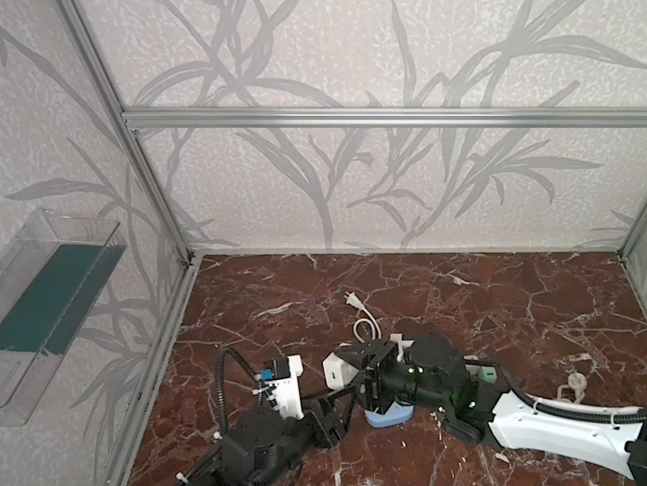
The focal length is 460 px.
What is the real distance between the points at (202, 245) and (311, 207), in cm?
33.6
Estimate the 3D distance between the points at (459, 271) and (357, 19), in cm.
61.9
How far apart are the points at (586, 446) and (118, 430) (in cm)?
92.3
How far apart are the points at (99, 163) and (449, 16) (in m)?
0.738
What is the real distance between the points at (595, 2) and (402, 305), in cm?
71.1
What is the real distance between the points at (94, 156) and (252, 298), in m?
0.441
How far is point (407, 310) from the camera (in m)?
1.126
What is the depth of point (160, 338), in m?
1.124
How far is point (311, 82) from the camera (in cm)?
93.2
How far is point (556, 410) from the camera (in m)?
0.548
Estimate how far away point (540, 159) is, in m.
1.075
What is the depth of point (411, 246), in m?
1.270
